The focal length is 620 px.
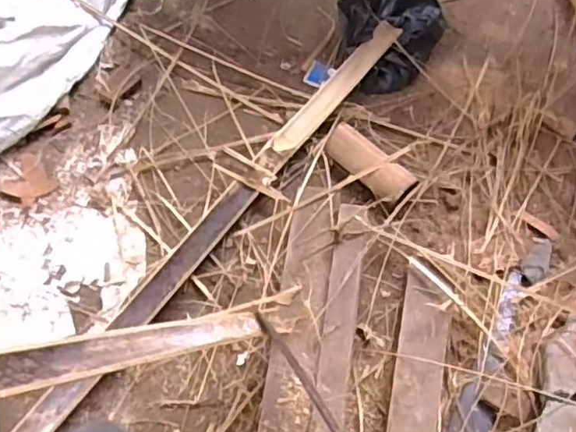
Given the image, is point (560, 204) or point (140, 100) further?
point (140, 100)

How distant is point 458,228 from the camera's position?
84.1 cm

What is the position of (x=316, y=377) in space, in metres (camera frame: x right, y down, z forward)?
(0.034, 0.191, 0.730)

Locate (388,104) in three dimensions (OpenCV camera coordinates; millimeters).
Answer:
(153, -168, 921)

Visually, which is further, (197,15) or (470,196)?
(197,15)

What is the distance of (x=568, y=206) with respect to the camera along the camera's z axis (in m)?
0.845

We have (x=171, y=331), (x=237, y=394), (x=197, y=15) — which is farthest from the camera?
(x=197, y=15)

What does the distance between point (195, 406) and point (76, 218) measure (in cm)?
30.9

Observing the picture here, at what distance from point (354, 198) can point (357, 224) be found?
8.3 centimetres

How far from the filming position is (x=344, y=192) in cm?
85.2

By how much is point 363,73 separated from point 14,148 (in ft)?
1.684

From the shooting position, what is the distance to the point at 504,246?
0.815m

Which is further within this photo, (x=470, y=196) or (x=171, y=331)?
(x=470, y=196)

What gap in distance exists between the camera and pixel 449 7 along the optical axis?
3.222ft

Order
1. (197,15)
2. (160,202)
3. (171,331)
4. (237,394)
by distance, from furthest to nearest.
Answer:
1. (197,15)
2. (160,202)
3. (237,394)
4. (171,331)

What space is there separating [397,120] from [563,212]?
27.5cm

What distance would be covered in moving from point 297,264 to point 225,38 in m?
0.406

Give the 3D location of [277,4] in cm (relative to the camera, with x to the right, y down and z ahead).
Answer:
(-1.6, -34.5, 101.2)

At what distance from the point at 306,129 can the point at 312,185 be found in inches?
3.10

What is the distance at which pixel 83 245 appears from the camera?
2.859 feet

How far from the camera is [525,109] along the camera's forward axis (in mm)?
875

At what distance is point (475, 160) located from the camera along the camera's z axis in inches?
34.18

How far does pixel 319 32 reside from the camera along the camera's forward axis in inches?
38.62
